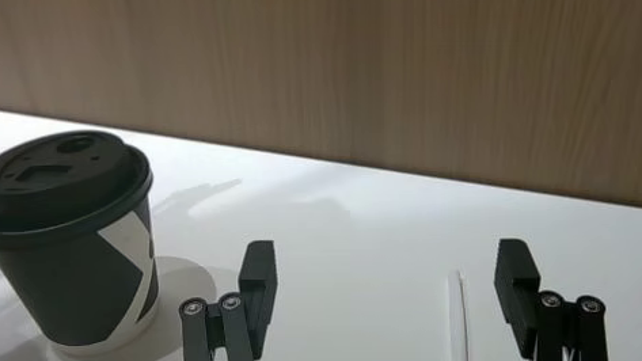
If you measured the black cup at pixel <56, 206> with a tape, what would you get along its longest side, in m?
0.121 m

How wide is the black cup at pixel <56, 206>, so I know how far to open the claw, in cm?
8.3 cm

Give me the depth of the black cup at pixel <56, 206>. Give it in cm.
24.8 cm

